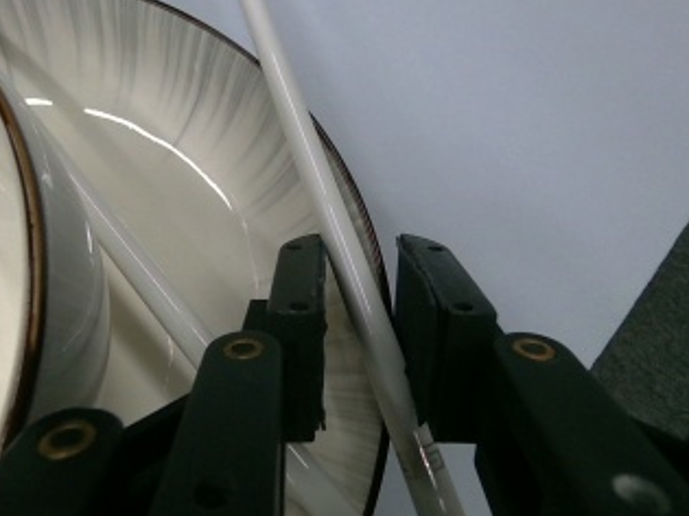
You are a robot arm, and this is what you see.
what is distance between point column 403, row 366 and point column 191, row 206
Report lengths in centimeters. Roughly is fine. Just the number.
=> 7
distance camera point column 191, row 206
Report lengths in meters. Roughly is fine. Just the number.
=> 0.13
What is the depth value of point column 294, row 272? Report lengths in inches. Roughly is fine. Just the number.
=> 3
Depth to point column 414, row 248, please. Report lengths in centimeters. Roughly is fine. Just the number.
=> 10
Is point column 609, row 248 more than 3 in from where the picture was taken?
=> yes
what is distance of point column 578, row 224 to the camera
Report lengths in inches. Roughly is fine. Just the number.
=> 6
